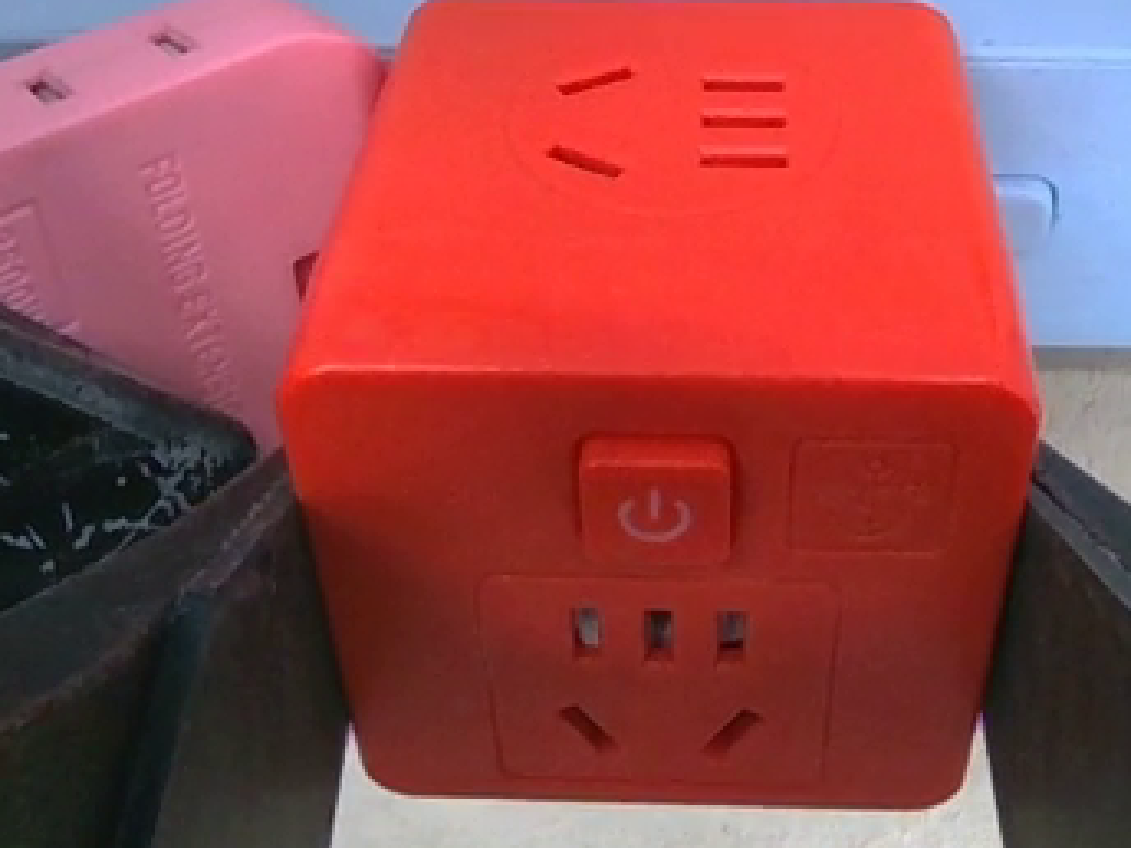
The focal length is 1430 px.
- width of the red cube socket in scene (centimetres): 5.7
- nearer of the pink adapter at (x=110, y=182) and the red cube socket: red cube socket
